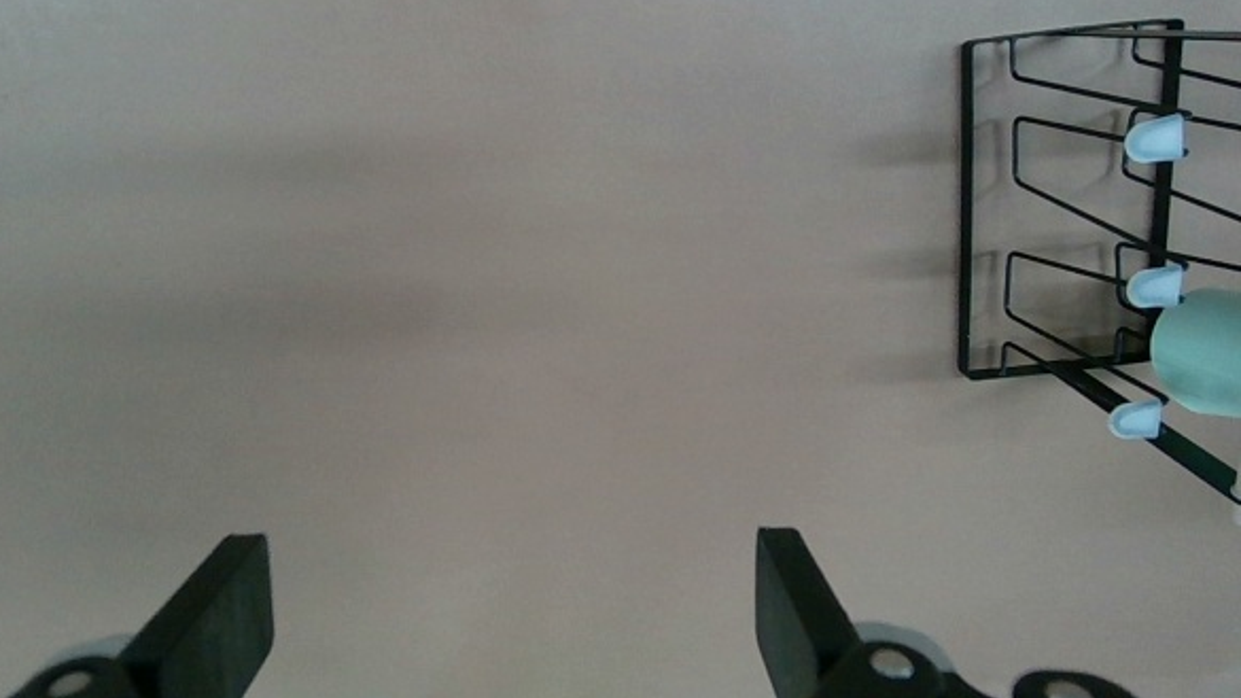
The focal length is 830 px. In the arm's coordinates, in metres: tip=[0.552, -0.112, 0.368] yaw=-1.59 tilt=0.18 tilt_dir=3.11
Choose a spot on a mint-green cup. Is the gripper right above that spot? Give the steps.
Mint-green cup: pixel (1195, 340)
Going straight down, the gripper lands at: (553, 175)
Offset right in the image ≈ 0.314 m
Offset up in the image ≈ -0.058 m
Image right, in the arm's axes = (cos(yaw), sin(yaw)) = (cos(-1.59), sin(-1.59)) = (-0.019, -1.000)
Image up, in the arm's axes = (-sin(yaw), cos(yaw)) = (1.000, -0.019)
Move = offset right × image right + offset up × image up = 0.314 × (-0.019, -1.000) + (-0.058) × (1.000, -0.019) = (-0.064, -0.313) m
Goal = tip + move = (0.552, -0.112) + (-0.064, -0.313) = (0.488, -0.425) m
Length of the move = √((-0.064)² + (-0.313)²) = 0.319 m
Lined up (within 0.02 m)? 0.319 ≥ 0.02, so no
